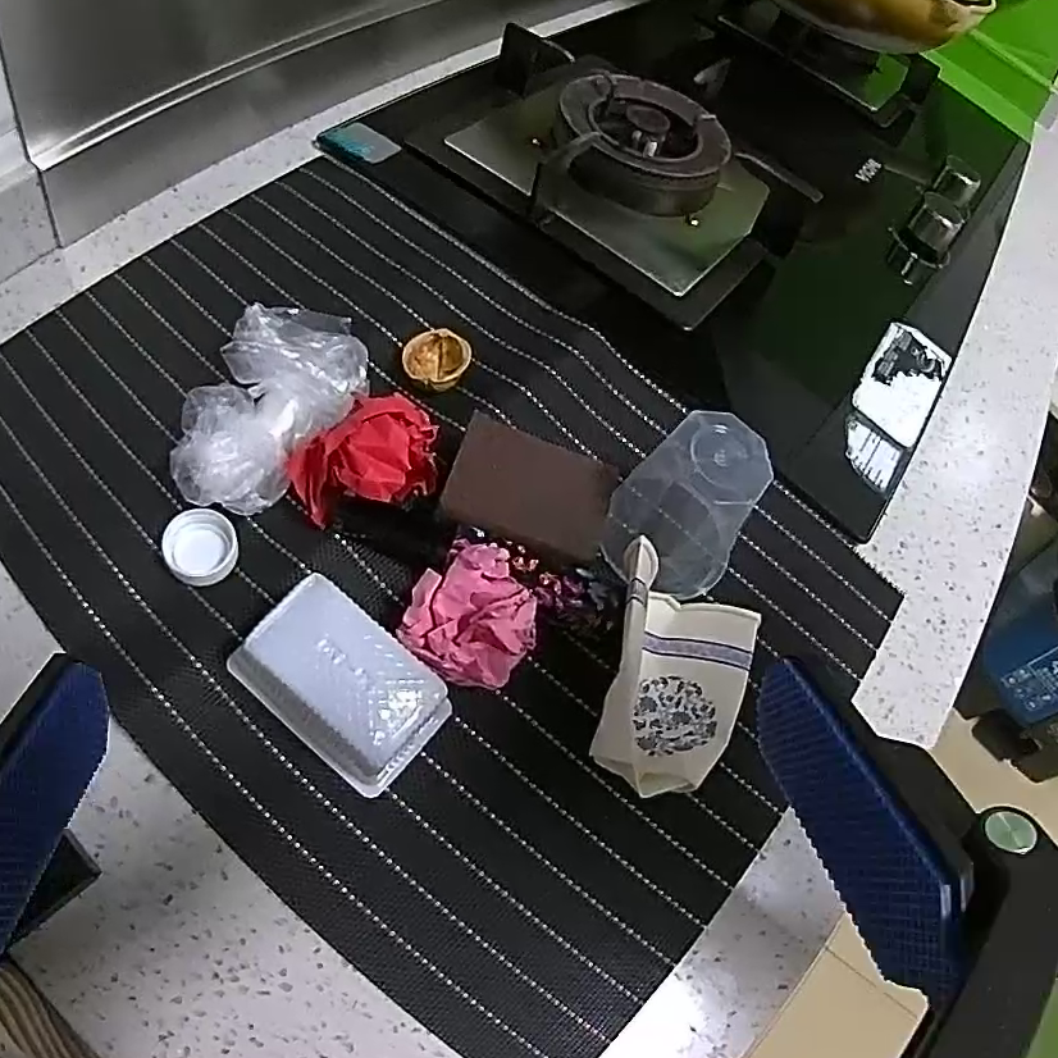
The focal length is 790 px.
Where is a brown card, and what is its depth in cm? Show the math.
Location: (529, 488)
Edges: (453, 462), (604, 520)
Size in pixels = sqrt((604 - 453)**2 + (520 - 462)**2) = 162 px
Real size ~ 7.0 cm
Depth = focal length * real size / size in pixels = 790 * 7.0 / 162 = 34.1 cm
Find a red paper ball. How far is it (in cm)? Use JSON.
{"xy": [369, 457], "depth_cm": 31.0}
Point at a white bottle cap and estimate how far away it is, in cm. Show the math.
Location: (200, 545)
Edges: (160, 548), (240, 548)
Size in pixels = 240 - 160 = 80 px
Real size ~ 3.5 cm
Depth = focal length * real size / size in pixels = 790 * 3.5 / 80 = 34.6 cm
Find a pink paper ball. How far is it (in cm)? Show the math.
Location: (470, 628)
Edges: (432, 668), (514, 571)
Size in pixels = sqrt((514 - 432)**2 + (668 - 571)**2) = 127 px
Real size ~ 5.0 cm
Depth = focal length * real size / size in pixels = 790 * 5.0 / 127 = 31.1 cm
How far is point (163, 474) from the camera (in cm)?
34.9
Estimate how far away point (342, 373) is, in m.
0.35
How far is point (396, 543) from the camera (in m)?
0.33
